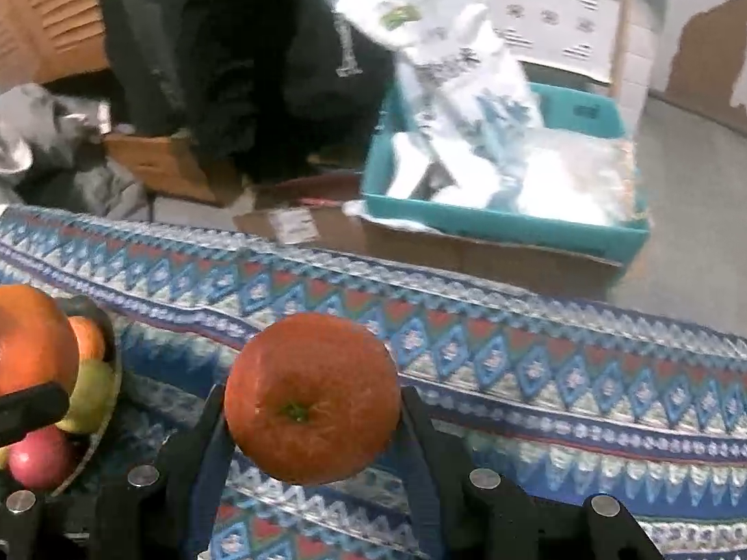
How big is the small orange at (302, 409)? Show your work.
Real size: about 4.2 cm
Edge pixels: (253, 462), (373, 335)
Size in the image = sqrt((373 - 253)^2 + (462 - 335)^2) = 175 px
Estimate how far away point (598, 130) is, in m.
0.489
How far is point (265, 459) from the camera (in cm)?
9.3
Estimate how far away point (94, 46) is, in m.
0.673
